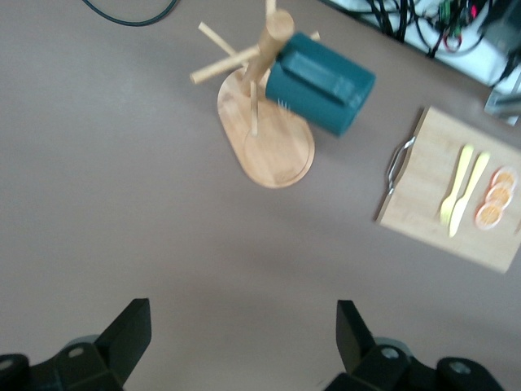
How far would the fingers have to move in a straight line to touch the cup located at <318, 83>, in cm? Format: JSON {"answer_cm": 23.5}
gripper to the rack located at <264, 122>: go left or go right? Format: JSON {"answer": "right"}
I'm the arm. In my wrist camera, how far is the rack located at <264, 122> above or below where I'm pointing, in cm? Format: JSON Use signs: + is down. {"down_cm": -16.1}
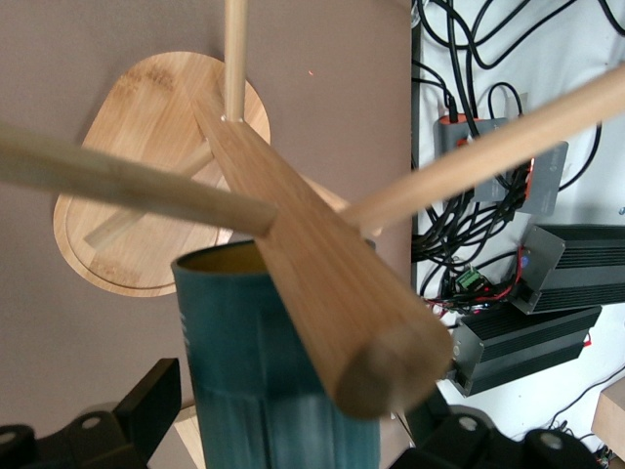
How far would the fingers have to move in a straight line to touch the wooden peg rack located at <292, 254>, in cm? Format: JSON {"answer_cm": 9.6}
